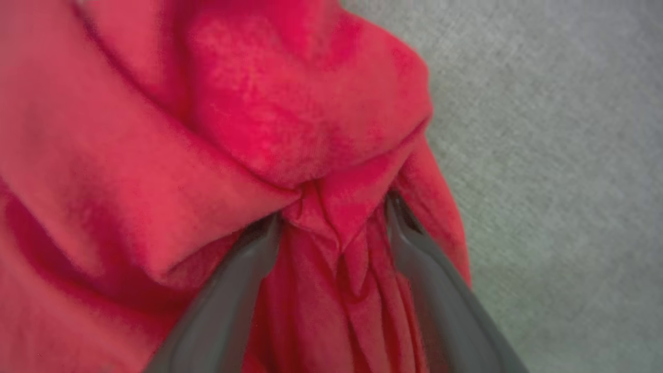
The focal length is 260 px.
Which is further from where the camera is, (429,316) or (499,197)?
(499,197)

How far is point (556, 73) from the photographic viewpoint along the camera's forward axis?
0.287 ft

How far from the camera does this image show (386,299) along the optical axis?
0.094 m

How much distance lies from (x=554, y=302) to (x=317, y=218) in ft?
0.350

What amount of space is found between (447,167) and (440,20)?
49 millimetres

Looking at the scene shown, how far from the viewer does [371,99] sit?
0.076m

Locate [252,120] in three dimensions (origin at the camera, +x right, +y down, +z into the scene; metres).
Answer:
(-0.023, -0.019, 0.075)

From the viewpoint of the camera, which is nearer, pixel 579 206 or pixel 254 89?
pixel 254 89

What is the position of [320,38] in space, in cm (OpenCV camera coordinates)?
(-0.3, -4.3, 7.5)

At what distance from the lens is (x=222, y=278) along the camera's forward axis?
0.067m

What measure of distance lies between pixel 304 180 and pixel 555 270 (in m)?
0.108

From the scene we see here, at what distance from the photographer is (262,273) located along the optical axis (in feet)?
0.257

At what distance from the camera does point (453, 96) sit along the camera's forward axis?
0.085m

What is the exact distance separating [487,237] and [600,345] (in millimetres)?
89

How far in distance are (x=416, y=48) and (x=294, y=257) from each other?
0.083 m

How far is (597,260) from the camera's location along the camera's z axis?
0.100 metres

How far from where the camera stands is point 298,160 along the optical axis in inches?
3.02

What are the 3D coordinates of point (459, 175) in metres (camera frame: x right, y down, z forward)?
(0.046, -0.003, 0.089)

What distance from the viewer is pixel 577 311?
104 millimetres

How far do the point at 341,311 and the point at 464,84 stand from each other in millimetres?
91

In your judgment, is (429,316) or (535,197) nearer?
(429,316)
